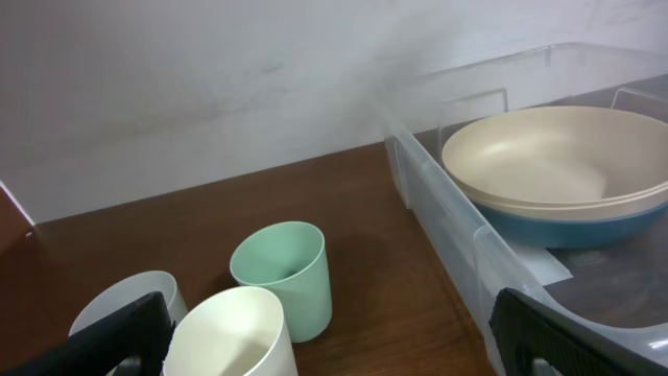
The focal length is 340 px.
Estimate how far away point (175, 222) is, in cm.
53.2
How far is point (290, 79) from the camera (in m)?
0.568
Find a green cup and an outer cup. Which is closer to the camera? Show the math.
Green cup: pixel (279, 257), depth ≈ 32.0 cm
Outer cup: pixel (231, 341), depth ≈ 25.5 cm
Comparison: 25.5 < 32.0
Answer: outer cup
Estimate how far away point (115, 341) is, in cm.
7.2
